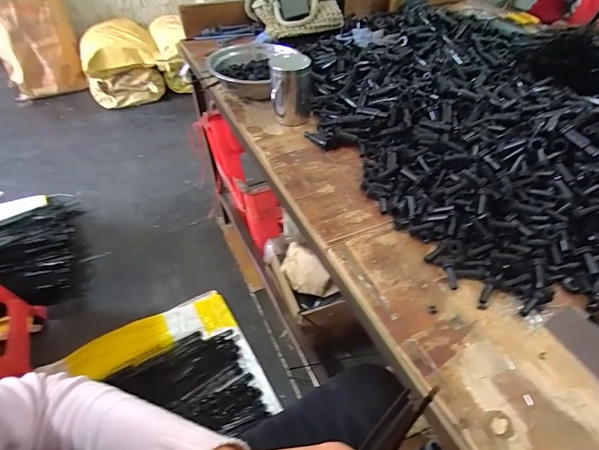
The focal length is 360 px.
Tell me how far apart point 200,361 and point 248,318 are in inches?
8.33

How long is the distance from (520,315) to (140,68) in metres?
2.231

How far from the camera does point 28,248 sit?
1.285m

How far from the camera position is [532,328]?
1.366ft

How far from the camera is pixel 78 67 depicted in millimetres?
2125

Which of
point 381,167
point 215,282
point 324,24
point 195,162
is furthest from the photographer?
point 195,162

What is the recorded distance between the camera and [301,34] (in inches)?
38.36

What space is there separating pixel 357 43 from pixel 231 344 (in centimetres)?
95.8

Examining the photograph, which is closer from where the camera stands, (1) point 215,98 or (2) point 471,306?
(2) point 471,306

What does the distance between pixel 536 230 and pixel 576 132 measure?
0.203 metres

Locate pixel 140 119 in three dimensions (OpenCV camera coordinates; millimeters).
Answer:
(-867, -580, 2012)

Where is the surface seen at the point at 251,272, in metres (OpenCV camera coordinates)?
(-0.175, 0.174, 1.345)

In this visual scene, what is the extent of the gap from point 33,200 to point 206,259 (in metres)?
0.844

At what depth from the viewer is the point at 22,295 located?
124.0 cm

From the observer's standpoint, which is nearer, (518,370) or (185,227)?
(518,370)

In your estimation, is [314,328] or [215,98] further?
[314,328]

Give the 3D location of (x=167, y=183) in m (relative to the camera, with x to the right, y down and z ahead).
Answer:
(-0.622, -0.197, 1.745)

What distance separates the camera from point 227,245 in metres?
1.449

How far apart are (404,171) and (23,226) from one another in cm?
149.2

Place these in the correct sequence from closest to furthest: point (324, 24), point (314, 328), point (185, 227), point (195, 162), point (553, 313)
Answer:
point (553, 313), point (324, 24), point (314, 328), point (185, 227), point (195, 162)

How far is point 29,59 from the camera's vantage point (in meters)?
2.078

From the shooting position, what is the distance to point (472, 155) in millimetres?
536

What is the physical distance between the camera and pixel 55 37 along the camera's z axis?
202.5 centimetres
